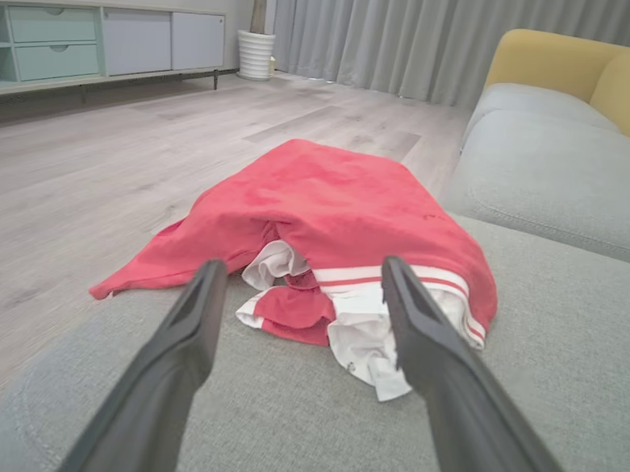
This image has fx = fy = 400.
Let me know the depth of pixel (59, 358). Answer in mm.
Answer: 266mm.
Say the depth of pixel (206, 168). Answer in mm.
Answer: 1492mm.
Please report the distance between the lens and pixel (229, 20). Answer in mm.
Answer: 3166mm.
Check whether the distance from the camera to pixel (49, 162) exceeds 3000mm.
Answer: No.
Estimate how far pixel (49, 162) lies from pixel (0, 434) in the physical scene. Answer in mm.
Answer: 1412mm.
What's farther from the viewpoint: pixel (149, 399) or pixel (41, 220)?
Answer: Pixel (41, 220).
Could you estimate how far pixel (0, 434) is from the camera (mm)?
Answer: 230mm.
